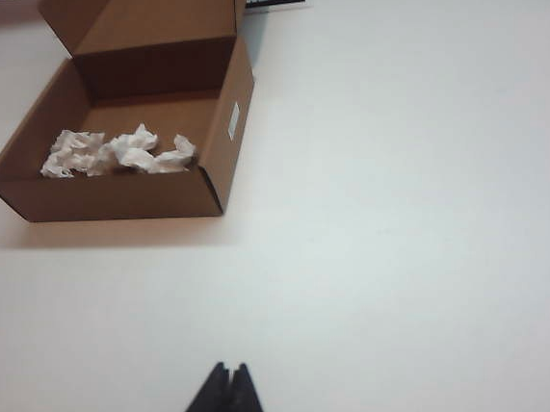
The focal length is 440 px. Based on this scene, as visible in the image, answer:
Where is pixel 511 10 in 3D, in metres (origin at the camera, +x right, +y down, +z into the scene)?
(0.254, -0.210, 0.475)

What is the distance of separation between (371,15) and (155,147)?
0.975ft

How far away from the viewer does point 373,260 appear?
1.071 ft

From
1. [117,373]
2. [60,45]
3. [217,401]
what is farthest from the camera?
[60,45]

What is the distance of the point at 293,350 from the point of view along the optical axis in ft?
0.973

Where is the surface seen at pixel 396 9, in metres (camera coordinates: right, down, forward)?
(0.143, -0.232, 0.521)

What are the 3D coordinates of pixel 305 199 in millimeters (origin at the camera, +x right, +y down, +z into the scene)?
(26, -5, 375)

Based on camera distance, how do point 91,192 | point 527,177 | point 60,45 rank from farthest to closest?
point 60,45
point 91,192
point 527,177

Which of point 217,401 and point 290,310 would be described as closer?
point 217,401

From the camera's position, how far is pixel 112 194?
14.71 inches

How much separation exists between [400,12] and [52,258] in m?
0.456

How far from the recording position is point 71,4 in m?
0.496

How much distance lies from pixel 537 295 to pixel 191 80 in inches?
15.31

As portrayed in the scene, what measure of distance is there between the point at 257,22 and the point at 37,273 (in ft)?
1.292

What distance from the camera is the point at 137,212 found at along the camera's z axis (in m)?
0.390

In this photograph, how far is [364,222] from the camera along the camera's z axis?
0.349 meters

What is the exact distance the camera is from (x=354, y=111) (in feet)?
1.410

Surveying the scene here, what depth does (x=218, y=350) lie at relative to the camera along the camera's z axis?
30.8 centimetres

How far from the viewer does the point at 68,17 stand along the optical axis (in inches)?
19.29

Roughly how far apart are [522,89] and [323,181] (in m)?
0.202

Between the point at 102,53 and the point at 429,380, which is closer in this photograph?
the point at 429,380

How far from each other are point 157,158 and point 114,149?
44mm
